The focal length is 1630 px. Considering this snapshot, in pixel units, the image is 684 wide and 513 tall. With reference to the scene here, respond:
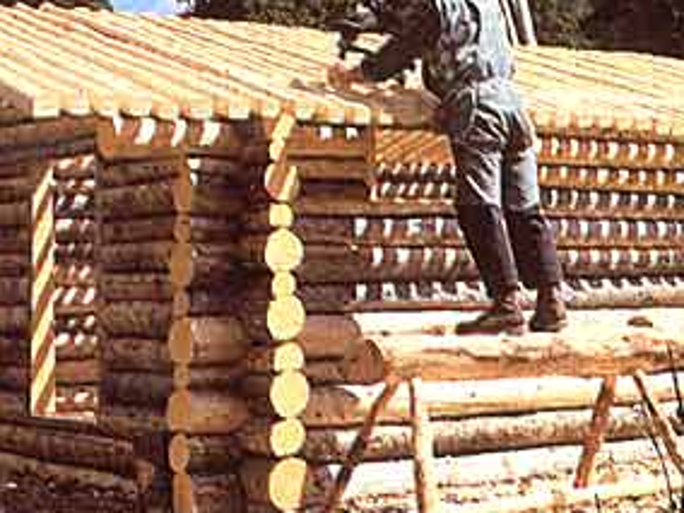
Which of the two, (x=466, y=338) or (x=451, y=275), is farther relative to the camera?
(x=451, y=275)

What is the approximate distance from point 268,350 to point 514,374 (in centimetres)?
157

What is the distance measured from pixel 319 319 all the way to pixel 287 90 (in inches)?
60.3

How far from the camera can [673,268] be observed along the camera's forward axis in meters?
13.5

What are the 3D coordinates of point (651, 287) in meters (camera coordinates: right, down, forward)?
(2.46, 0.25, 12.94)

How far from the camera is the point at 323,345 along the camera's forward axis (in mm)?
10809

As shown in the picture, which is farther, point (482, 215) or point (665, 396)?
point (665, 396)

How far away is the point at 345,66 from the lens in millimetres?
12166

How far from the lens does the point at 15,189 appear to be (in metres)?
14.0

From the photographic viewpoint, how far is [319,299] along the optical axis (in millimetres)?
10925

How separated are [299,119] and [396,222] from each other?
152 centimetres

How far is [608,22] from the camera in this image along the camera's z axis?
27713 millimetres

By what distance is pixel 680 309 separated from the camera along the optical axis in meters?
13.1

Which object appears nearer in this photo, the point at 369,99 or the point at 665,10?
the point at 369,99

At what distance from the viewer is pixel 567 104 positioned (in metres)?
11.7

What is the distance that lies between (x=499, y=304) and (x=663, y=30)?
17268 mm

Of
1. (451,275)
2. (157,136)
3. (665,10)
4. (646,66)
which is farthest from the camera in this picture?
(665,10)

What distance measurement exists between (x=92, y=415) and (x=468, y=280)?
11.8 feet

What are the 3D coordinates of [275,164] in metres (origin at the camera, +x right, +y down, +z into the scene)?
(-0.42, -0.59, 10.43)

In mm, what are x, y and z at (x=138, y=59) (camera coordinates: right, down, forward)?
(-1425, -1383, 11398)

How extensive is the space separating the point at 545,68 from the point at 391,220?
3503 millimetres

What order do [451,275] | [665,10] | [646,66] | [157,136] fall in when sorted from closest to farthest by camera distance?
[157,136] → [451,275] → [646,66] → [665,10]

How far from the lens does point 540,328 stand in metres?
10.6
